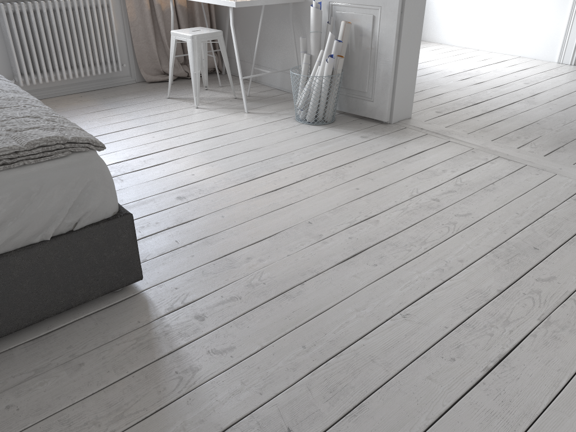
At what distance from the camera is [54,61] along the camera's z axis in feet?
12.9

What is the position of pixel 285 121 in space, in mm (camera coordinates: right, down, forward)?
(-18, -666, 3591)

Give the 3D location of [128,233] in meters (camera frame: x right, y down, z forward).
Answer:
(-0.55, 0.07, 1.73)

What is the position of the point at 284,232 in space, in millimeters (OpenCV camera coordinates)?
(-16, 82, 2223)

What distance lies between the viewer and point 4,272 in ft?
4.92

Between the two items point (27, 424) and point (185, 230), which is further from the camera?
point (185, 230)

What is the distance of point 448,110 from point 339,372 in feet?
9.47

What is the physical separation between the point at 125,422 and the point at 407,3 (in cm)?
292

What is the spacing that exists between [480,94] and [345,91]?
4.47ft

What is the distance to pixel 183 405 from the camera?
1.39m

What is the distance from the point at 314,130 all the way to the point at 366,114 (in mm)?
446

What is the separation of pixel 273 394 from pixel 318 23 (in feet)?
9.02

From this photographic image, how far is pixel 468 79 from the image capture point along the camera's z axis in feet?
15.5

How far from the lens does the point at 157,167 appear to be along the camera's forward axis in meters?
2.87

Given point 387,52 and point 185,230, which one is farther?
point 387,52

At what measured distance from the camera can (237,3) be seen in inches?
134

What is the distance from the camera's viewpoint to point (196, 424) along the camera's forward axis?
1335 mm

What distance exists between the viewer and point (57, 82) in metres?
4.14

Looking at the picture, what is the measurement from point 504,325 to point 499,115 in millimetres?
2507

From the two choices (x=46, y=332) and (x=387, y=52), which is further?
(x=387, y=52)

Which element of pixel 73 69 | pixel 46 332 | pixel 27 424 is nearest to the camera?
pixel 27 424

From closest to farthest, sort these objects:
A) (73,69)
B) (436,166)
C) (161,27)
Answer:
(436,166), (73,69), (161,27)

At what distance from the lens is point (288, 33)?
4080 mm
